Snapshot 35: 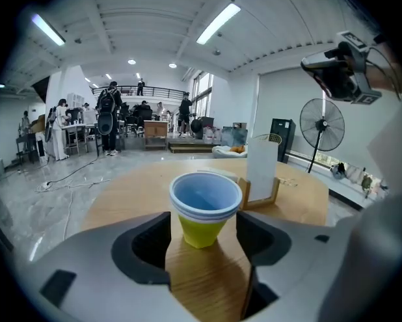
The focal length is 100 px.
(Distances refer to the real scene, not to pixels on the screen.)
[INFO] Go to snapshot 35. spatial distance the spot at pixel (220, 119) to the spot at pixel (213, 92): 1.53 m
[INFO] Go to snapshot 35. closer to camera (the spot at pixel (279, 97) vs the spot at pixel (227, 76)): the spot at pixel (279, 97)
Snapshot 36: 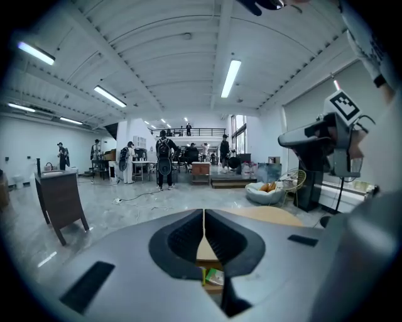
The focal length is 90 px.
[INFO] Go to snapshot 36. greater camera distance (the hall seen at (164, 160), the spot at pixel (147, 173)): the spot at pixel (147, 173)
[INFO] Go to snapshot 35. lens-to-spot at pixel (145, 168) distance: 0.33 m
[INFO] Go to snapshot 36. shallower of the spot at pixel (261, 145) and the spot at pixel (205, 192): the spot at pixel (205, 192)
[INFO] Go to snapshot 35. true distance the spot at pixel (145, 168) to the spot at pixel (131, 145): 2.86 m
